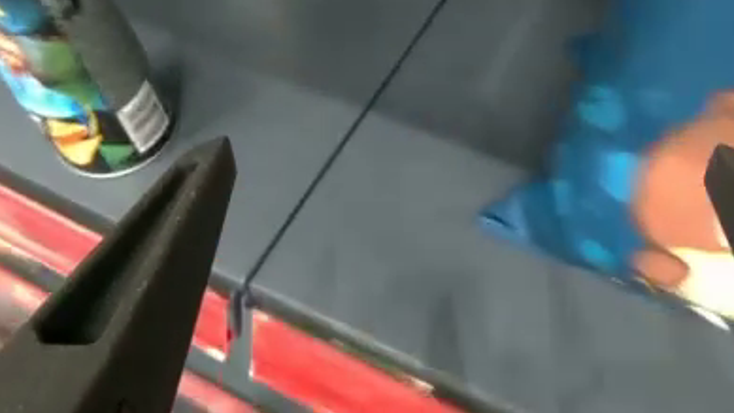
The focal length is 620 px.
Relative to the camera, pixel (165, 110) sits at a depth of 34 cm.
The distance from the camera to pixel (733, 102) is 20 cm.
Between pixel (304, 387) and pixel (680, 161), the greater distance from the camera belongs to pixel (304, 387).
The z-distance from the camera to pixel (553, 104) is 35 cm.
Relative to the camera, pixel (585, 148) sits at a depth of 25 cm.
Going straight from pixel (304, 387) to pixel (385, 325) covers 6 cm.
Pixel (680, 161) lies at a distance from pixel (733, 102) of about 3 cm.
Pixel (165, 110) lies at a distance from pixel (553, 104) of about 22 cm.
